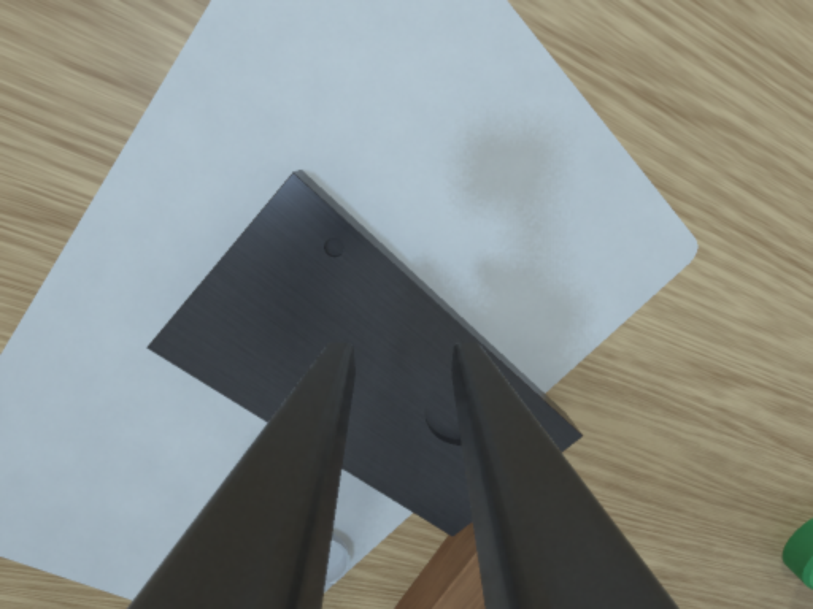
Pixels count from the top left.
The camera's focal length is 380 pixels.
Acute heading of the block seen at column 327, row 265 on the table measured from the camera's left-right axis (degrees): 44
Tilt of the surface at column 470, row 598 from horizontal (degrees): 0
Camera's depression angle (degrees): 67
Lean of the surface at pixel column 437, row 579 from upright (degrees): 0
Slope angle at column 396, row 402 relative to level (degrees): 0
